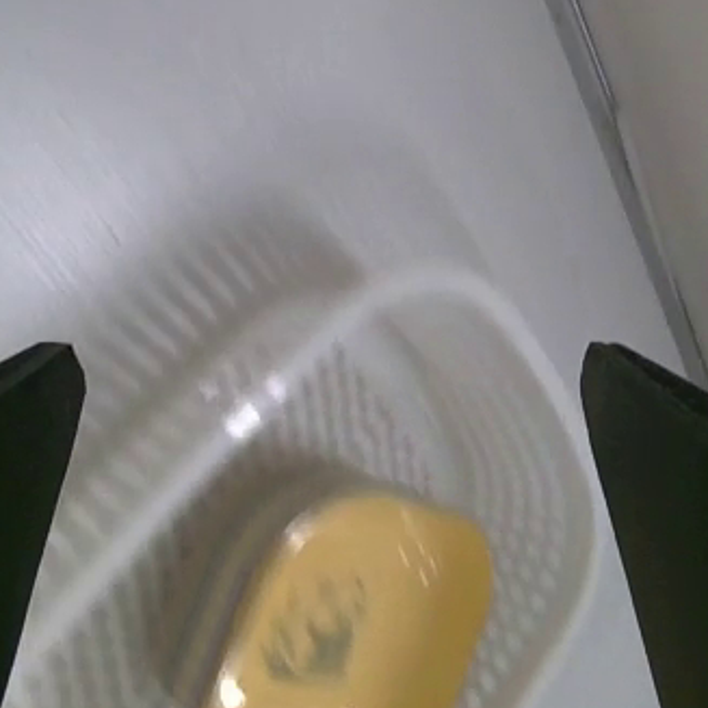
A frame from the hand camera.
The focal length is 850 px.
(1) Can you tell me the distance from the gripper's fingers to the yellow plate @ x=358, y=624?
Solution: It measures 0.289 m.
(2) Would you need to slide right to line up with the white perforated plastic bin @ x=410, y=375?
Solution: Yes
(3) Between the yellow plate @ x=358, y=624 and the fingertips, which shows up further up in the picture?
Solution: In the picture, the fingertips appear further up.
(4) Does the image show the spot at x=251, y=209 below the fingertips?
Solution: No.
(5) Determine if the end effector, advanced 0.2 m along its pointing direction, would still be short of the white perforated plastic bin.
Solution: No
